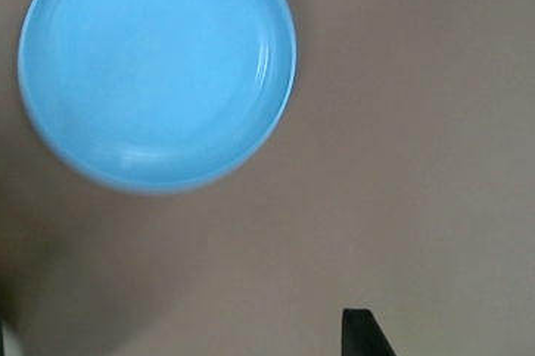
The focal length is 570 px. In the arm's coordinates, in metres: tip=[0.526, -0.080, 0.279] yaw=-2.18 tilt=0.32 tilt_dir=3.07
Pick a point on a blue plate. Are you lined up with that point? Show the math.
Blue plate: at (156, 52)
Going straight down, the gripper lands at: (134, 59)
Error right in the picture ≈ 0.017 m
Error up in the picture ≈ 0.005 m
Picture right, in the arm's axes = (cos(yaw), sin(yaw)) = (cos(-2.18), sin(-2.18)) = (-0.572, -0.820)
Picture up, in the arm's axes = (-sin(yaw), cos(yaw)) = (0.820, -0.572)
Move = error right × picture right + error up × picture up = 0.017 × (-0.572, -0.820) + 0.005 × (0.820, -0.572) = (-0.006, -0.017) m
Goal = tip + move = (0.526, -0.080) + (-0.006, -0.017) = (0.520, -0.097) m
Distance to move = √((-0.006)² + (-0.017)²) = 0.018 m
Lined up (within 0.02 m)? 0.018 < 0.02, so yes
